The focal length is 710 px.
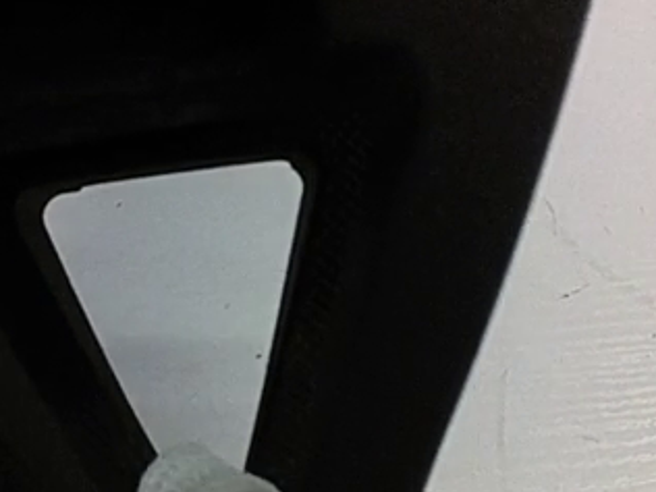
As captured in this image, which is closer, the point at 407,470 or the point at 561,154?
the point at 407,470

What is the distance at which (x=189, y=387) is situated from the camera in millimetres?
216

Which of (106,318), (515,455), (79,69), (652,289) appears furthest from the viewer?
(106,318)

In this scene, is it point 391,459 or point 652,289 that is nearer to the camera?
point 391,459

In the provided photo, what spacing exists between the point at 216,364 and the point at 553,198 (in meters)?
0.13

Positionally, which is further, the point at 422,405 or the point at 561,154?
the point at 561,154

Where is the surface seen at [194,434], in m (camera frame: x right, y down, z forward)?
(-0.040, 0.057, 0.205)

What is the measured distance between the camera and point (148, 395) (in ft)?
0.71

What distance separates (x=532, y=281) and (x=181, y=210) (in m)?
0.13

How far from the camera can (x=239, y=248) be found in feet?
0.81

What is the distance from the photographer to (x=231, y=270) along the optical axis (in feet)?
0.79

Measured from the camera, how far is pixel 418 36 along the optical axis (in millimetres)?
39

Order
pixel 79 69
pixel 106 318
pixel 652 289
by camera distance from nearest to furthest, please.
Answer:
pixel 79 69
pixel 652 289
pixel 106 318

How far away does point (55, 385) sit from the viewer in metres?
0.08

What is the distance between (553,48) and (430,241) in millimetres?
14

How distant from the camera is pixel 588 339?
0.662 feet

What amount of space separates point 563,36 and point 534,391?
0.17m

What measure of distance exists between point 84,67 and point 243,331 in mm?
192

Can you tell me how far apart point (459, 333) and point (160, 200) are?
0.771ft

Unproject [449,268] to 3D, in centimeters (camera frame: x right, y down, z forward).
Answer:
(0.8, 0.1, 4.5)

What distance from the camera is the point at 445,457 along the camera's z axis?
0.19 metres

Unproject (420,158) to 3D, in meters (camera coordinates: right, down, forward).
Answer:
(0.006, -0.005, 0.042)

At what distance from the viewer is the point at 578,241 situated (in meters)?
0.22
